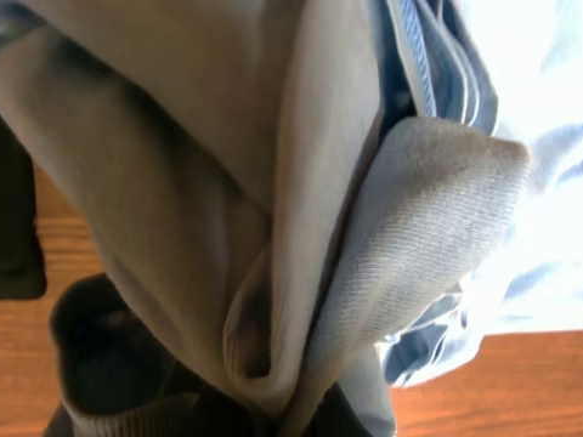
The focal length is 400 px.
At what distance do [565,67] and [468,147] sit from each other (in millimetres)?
116

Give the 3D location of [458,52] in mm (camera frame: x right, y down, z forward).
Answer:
(63, -63, 150)

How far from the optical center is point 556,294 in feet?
0.74

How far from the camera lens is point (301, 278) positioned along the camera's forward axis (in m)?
0.08

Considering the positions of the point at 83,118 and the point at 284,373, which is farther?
the point at 83,118

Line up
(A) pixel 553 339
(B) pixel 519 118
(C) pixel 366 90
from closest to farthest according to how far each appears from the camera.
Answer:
(C) pixel 366 90, (B) pixel 519 118, (A) pixel 553 339

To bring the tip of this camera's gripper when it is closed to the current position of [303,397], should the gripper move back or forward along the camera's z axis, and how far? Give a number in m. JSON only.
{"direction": "back", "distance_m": 0.029}

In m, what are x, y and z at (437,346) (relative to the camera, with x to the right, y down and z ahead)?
(0.068, 0.060, 0.185)

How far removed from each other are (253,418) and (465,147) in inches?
2.86

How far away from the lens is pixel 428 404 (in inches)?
11.13

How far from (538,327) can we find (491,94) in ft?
0.53

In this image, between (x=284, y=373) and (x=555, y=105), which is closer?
(x=284, y=373)

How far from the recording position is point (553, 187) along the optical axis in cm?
19.5

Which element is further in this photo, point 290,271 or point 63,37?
point 63,37

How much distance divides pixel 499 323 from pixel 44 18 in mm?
256

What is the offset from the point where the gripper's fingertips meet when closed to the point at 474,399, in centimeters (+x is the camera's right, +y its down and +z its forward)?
(13.4, 9.5, 18.7)

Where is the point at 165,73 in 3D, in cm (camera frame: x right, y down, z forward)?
(-3.8, -4.4, 11.9)

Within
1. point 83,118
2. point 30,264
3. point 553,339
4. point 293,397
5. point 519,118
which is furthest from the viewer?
point 553,339

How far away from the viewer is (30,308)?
224 millimetres

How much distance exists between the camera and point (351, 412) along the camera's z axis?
0.206 ft

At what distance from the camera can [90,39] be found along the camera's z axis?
0.12m

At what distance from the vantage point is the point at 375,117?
9.4cm

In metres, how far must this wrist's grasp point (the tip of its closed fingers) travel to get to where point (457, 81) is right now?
0.12

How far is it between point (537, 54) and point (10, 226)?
25.1 centimetres

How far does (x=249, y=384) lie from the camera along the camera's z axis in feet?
0.23

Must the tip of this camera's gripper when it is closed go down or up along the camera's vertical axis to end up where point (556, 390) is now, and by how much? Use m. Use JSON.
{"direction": "down", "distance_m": 0.088}
